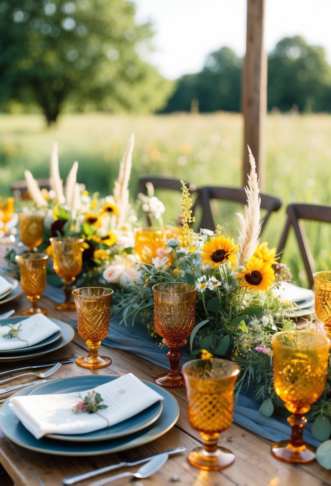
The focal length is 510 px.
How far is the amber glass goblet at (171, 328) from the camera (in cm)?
104.3
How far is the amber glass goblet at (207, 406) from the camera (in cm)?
75.0
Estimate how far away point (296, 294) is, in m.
1.478
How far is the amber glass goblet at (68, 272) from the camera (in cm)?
151.1
